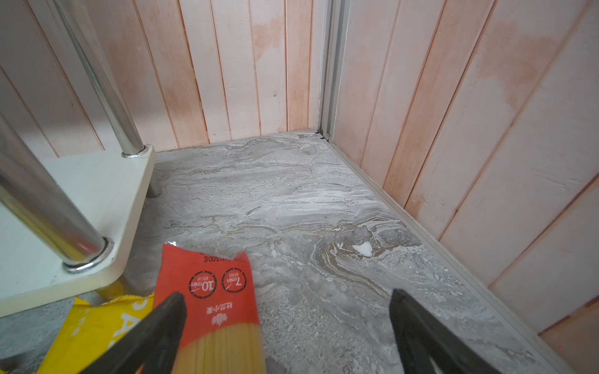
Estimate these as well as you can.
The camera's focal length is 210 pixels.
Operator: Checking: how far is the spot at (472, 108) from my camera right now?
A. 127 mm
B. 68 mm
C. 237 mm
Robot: C. 237 mm
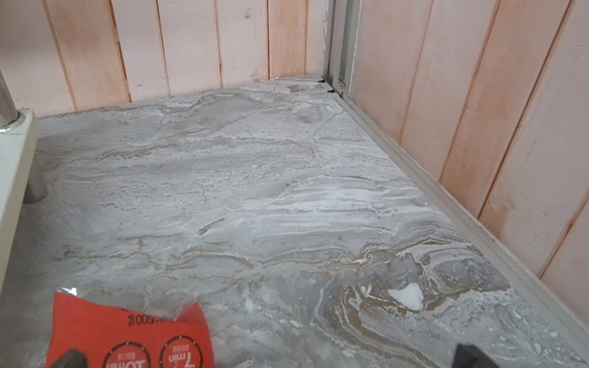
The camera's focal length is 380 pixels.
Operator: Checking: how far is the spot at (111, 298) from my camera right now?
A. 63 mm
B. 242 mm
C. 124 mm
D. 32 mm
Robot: B. 242 mm
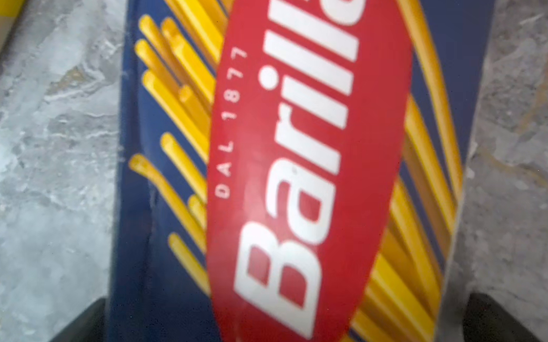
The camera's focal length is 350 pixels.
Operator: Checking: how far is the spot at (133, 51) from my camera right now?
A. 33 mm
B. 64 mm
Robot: B. 64 mm
